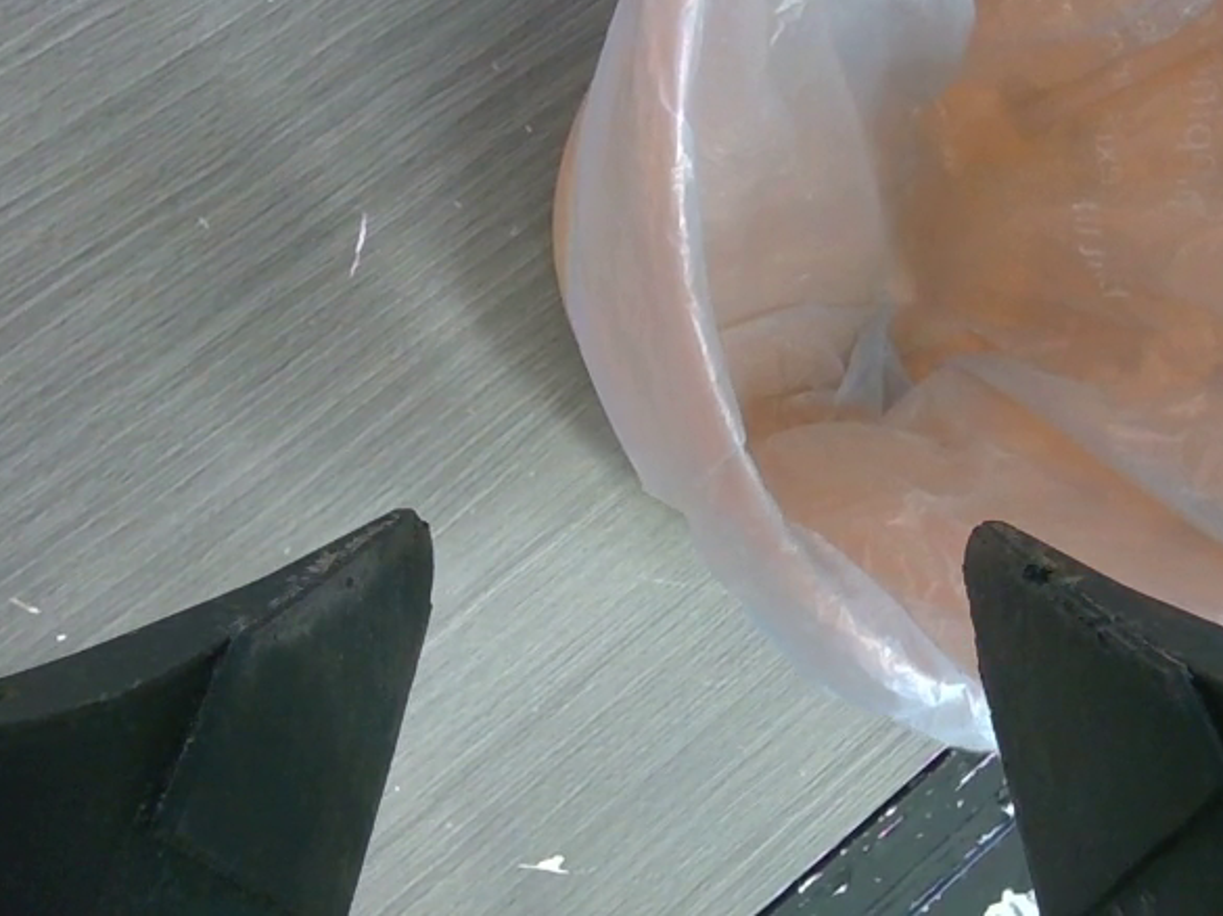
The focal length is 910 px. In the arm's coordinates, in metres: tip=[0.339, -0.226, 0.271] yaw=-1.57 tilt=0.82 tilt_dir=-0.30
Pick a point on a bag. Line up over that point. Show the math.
Bag: pixel (989, 162)
Spot straight below the gripper: (531, 408)
Gap right in the picture ~ 0.177 m
Gap up in the picture ~ 0.100 m
Picture right, in the arm's axes = (cos(yaw), sin(yaw)) = (cos(-1.57), sin(-1.57)) = (0.001, -1.000)
Picture up, in the arm's axes = (-sin(yaw), cos(yaw)) = (1.000, 0.001)
Move = gap right * picture right + gap up * picture up = 0.177 * (0.001, -1.000) + 0.100 * (1.000, 0.001) = (0.100, -0.177) m
New position = tip + move = (0.339, -0.226) + (0.100, -0.177) = (0.439, -0.403) m
Length of the move = sqrt(0.100**2 + (-0.177)**2) = 0.203 m
Lined up before the move (within 0.02 m)? 0.203 >= 0.02, so no
